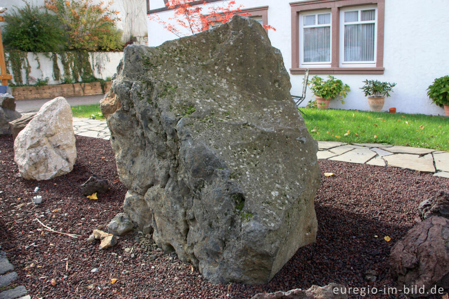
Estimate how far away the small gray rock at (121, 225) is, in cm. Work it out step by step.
Opposite edges: (108, 232), (129, 217)
Physical size: about 21.5 cm
Size in pixels = sqrt((129 - 108)^2 + (232 - 217)^2) = 26 px
Focal length: about 340 px
Depth = focal length * physical size / size in pixels = 340 * 21.5 / 26 = 281.2 cm
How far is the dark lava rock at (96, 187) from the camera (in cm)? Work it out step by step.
Opposite edges: (79, 187), (108, 183)
Physical size: about 32.5 cm
Size in pixels = sqrt((108 - 79)^2 + (187 - 183)^2) = 29 px
Depth = focal length * physical size / size in pixels = 340 * 32.5 / 29 = 381.0 cm
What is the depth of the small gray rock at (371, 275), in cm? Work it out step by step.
Opposite edges: (364, 275), (377, 275)
Physical size: about 8.3 cm
Size in pixels = 377 - 364 = 13 px
Depth = focal length * physical size / size in pixels = 340 * 8.3 / 13 = 217.1 cm
